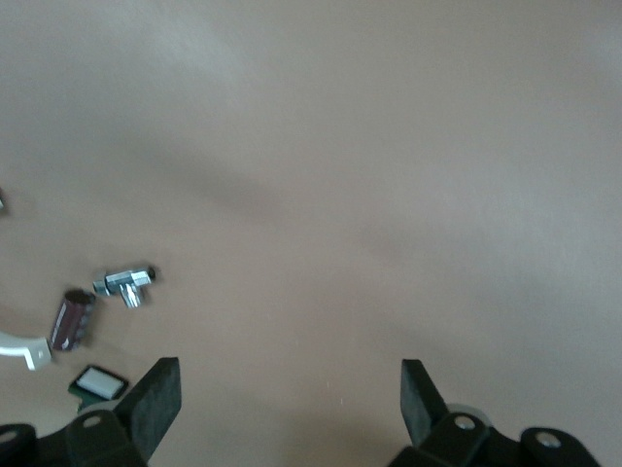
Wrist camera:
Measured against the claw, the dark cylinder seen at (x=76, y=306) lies left.
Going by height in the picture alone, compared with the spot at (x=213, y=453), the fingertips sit higher.
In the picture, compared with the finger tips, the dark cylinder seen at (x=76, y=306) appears higher.
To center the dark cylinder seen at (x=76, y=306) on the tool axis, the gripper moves 23 cm to the left and 3 cm down.
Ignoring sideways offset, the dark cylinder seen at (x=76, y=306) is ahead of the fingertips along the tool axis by 21 cm.
